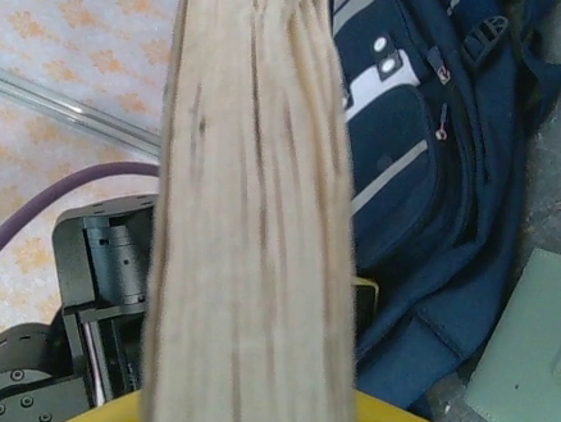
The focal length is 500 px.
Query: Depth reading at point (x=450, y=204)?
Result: 0.333 metres
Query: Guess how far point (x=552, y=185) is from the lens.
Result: 0.334 metres
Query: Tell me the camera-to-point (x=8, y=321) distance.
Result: 0.717 metres
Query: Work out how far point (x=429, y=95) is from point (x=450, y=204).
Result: 0.102 metres
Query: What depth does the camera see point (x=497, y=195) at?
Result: 0.314 metres
